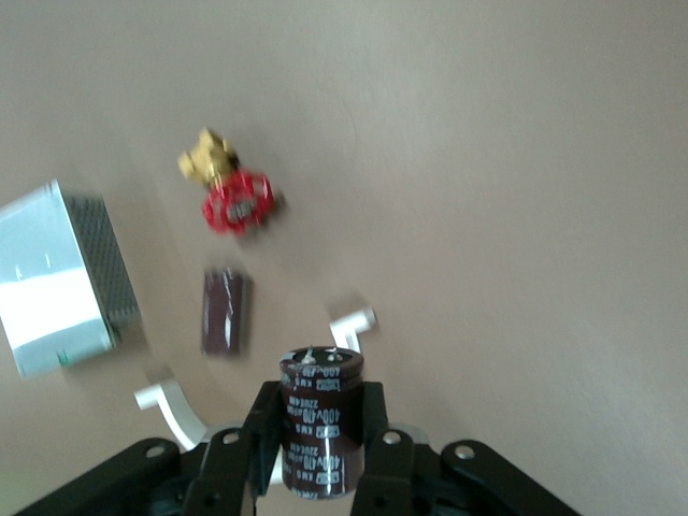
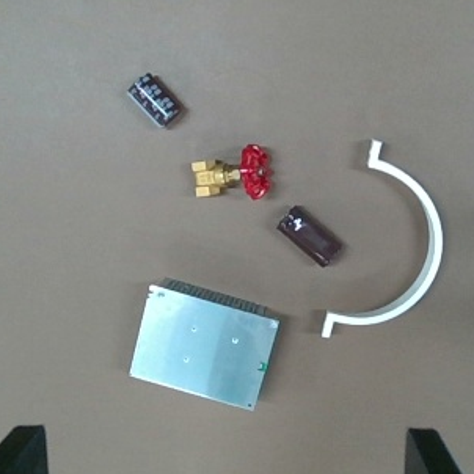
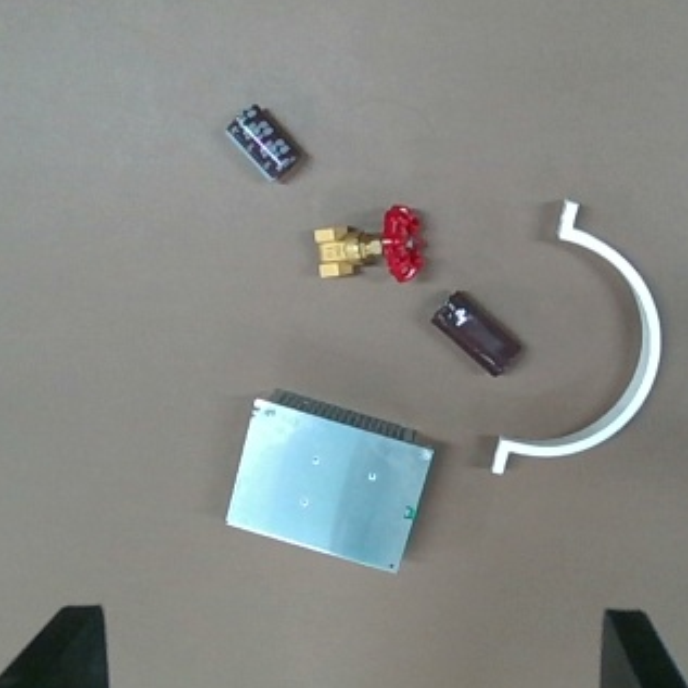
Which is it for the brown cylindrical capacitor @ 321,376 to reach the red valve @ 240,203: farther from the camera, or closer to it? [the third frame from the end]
farther

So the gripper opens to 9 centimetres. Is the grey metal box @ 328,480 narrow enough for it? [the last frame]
no

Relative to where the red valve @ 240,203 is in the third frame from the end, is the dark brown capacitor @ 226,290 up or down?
down

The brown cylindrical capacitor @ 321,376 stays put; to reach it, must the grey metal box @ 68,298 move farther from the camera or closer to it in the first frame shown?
closer

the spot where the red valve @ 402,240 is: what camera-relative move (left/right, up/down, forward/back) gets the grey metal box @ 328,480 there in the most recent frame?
5.2 centimetres to the right, then 16.6 centimetres up, then 3.6 centimetres back

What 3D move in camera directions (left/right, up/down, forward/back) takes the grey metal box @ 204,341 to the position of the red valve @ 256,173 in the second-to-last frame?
5.1 centimetres to the right, then 16.1 centimetres up, then 3.3 centimetres back

